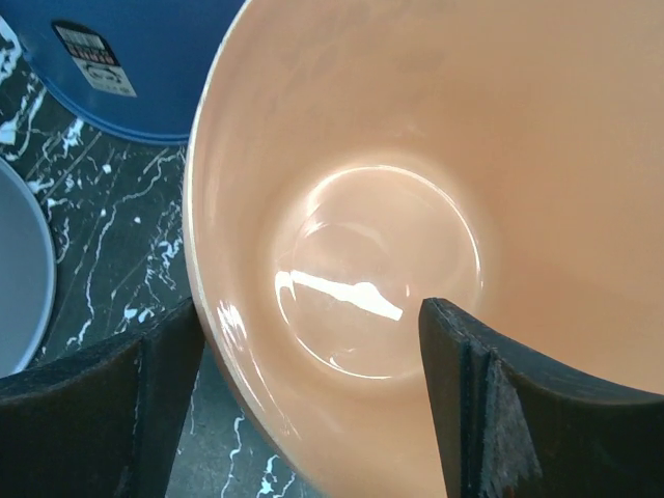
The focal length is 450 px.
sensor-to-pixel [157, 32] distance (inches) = 9.7
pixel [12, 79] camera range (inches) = 14.2
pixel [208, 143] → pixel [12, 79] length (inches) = 12.7
